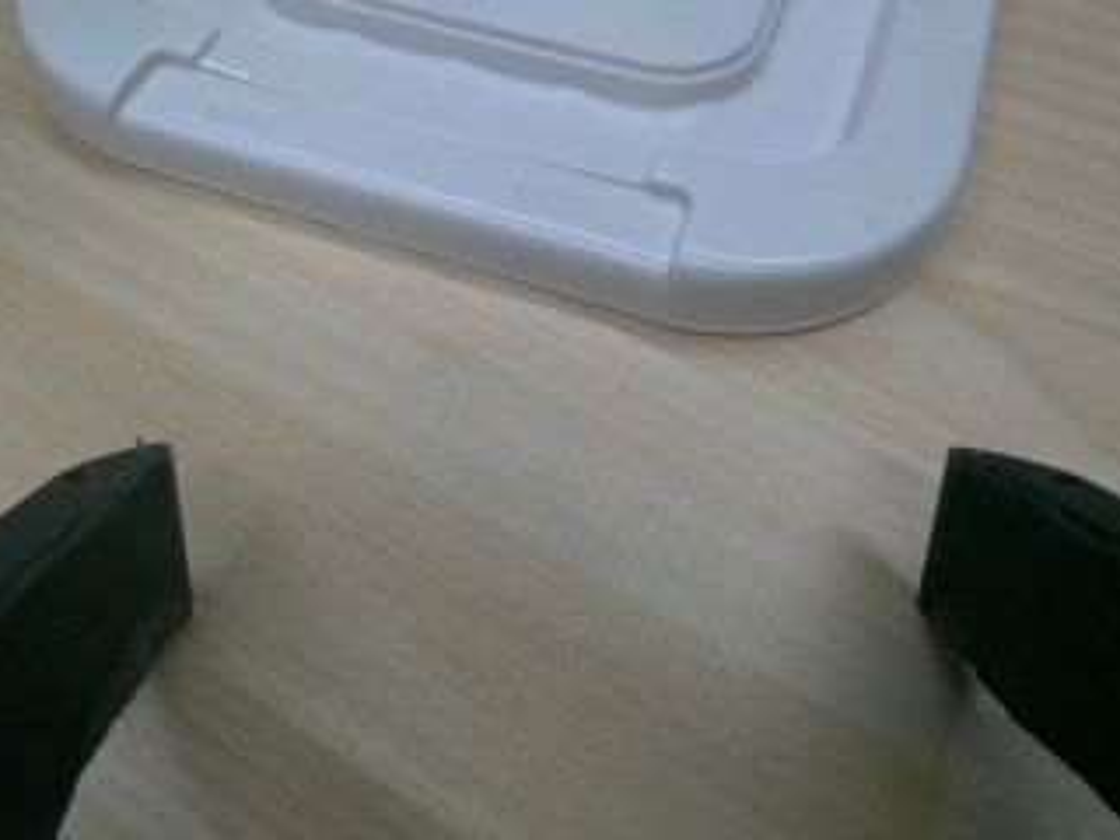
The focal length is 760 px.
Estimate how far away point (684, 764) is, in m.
0.088
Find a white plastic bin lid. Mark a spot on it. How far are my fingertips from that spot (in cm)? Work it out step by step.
Where the fingertips would meet: pixel (545, 463), depth ≈ 11.2 cm
White plastic bin lid: pixel (684, 159), depth ≈ 11.4 cm
Ahead = object depth − fingertip depth = 11.4 − 11.2 = 0.2 cm
Right of the fingertips ≈ 2.1 cm
Down from the fingertips ≈ -4.6 cm
Total distance = √(ahead² + right² + down²) = √(0.2² + 2.1² + (-4.6)²) = 5.1 cm
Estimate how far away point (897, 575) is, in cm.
9.8
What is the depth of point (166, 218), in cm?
12.6
